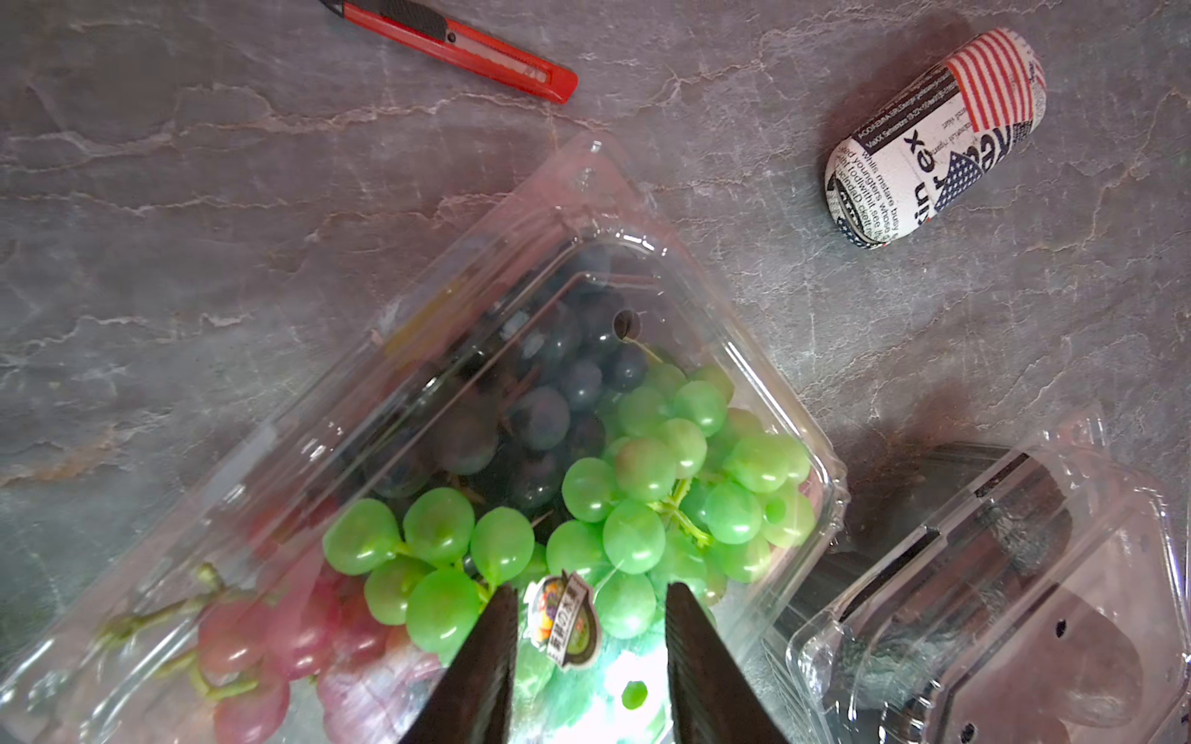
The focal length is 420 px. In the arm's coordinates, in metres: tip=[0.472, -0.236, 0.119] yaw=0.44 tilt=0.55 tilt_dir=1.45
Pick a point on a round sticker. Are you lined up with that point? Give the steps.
Round sticker: at (562, 622)
Going straight down, the gripper lands at: (577, 579)
Offset right in the image ≈ -0.004 m
Offset up in the image ≈ -0.009 m
Image right, in the arm's axes = (cos(yaw), sin(yaw)) = (cos(0.44), sin(0.44)) = (0.905, 0.426)
Image up, in the arm's axes = (-sin(yaw), cos(yaw)) = (-0.426, 0.905)
Move = offset right × image right + offset up × image up = -0.004 × (0.905, 0.426) + (-0.009) × (-0.426, 0.905) = (0.000, -0.010) m
New position = tip + move = (0.472, -0.236) + (0.000, -0.010) = (0.472, -0.246) m
Distance to move = √(0.000² + (-0.010)²) = 0.010 m
Lined up (within 0.02 m)? 0.010 < 0.02, so yes
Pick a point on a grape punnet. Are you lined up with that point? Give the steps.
Grape punnet: at (580, 451)
Going straight down, the gripper lands at: (577, 579)
Offset right in the image ≈ 0.008 m
Offset up in the image ≈ 0.026 m
Image right, in the arm's axes = (cos(yaw), sin(yaw)) = (cos(0.44), sin(0.44)) = (0.905, 0.426)
Image up, in the arm's axes = (-sin(yaw), cos(yaw)) = (-0.426, 0.905)
Move = offset right × image right + offset up × image up = 0.008 × (0.905, 0.426) + 0.026 × (-0.426, 0.905) = (-0.004, 0.027) m
New position = tip + move = (0.472, -0.236) + (-0.004, 0.027) = (0.468, -0.209) m
Distance to move = √((-0.004)² + 0.027²) = 0.027 m
Lined up (within 0.02 m)? 0.027 ≥ 0.02, so no
